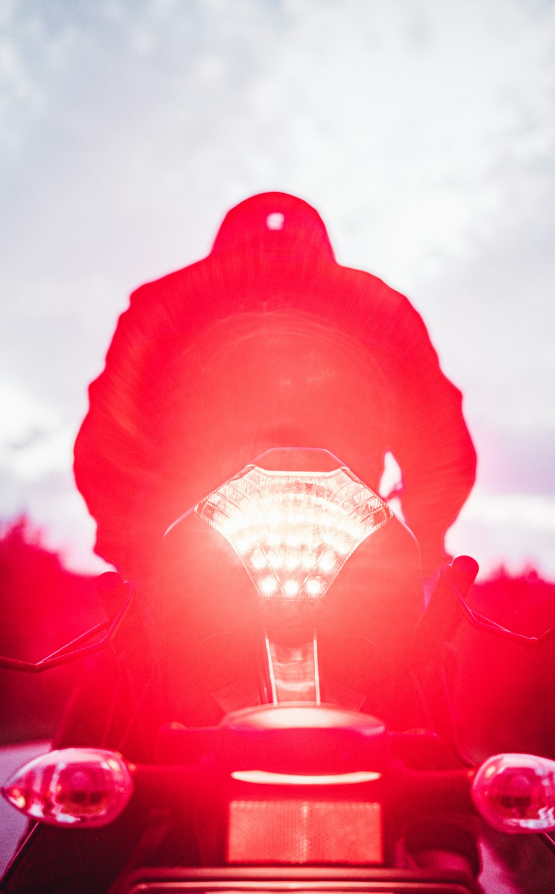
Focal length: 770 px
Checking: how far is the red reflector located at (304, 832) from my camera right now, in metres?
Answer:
0.495
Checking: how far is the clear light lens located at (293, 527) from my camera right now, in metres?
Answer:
0.666
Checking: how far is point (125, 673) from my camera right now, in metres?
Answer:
0.647
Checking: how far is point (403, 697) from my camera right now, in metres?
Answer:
0.648
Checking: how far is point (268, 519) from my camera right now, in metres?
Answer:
0.673
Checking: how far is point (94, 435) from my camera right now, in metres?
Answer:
0.875
